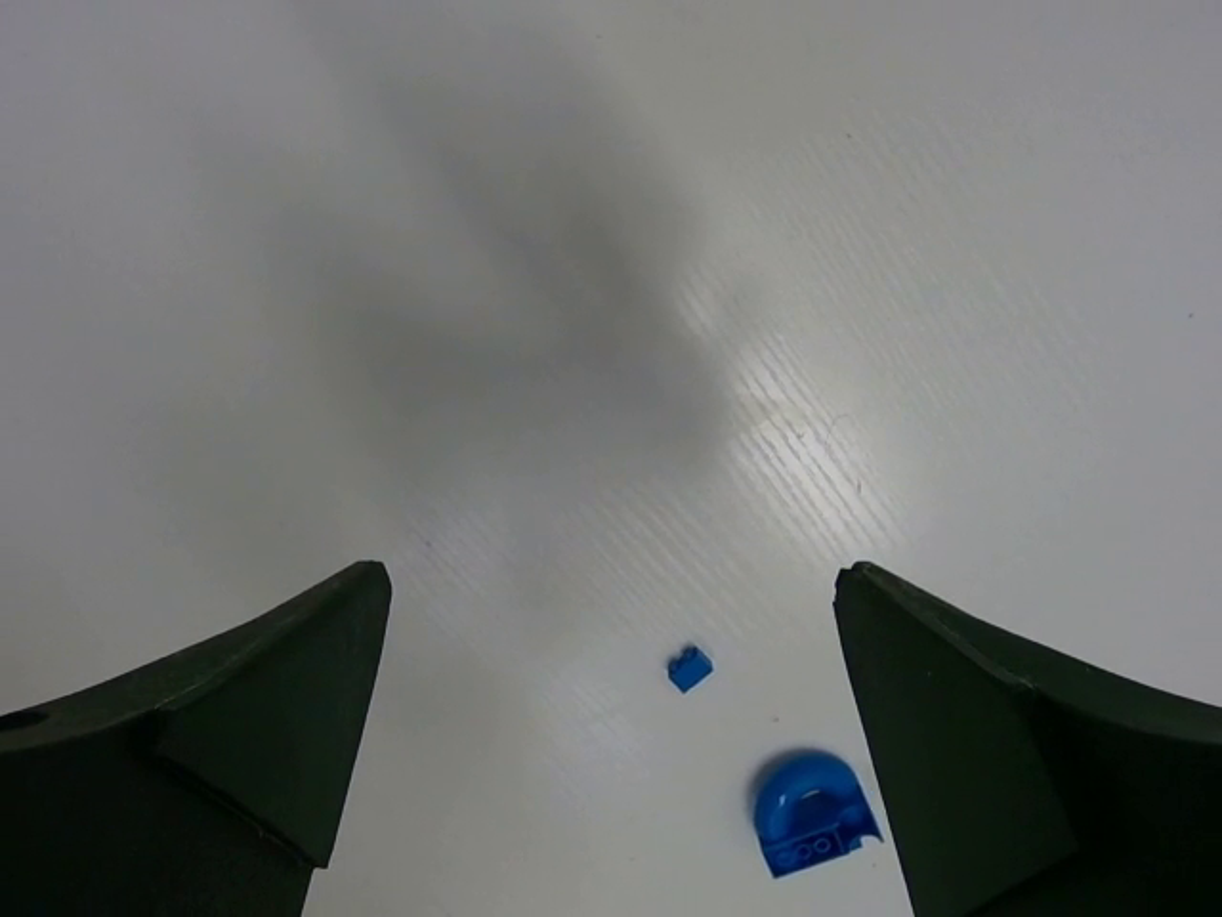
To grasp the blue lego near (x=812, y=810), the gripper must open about 4.7 cm.
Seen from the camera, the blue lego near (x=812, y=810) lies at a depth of 30.6 cm.
